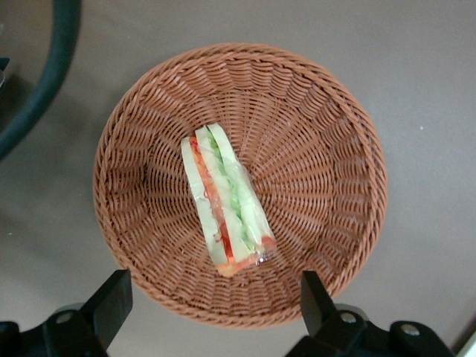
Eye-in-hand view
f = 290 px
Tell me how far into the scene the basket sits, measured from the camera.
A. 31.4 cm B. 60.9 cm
A.

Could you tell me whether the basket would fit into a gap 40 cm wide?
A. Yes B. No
A.

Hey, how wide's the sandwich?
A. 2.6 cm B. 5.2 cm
B.

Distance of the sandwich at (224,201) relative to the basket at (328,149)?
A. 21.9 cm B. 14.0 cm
B.

